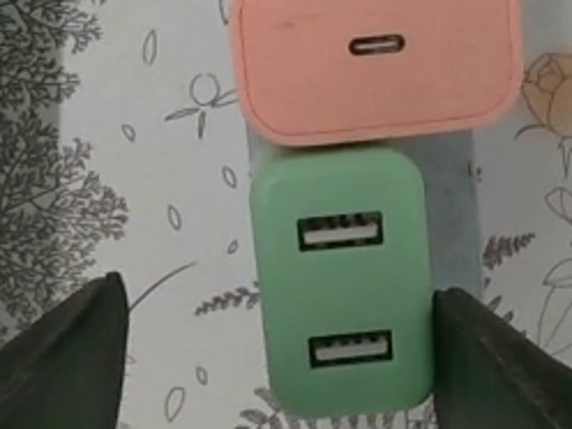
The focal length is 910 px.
### I'm wondering whether the green plug located at (340,227) is less wide than 1.1 cm. Write 1 for yes and 0 for no.
0

### The green plug located at (340,227), length end to end in centimetres?
about 4.0 cm

### how far away is the green plug located at (340,227) from the camera in this shot
(in centimetres)
about 13.5 cm

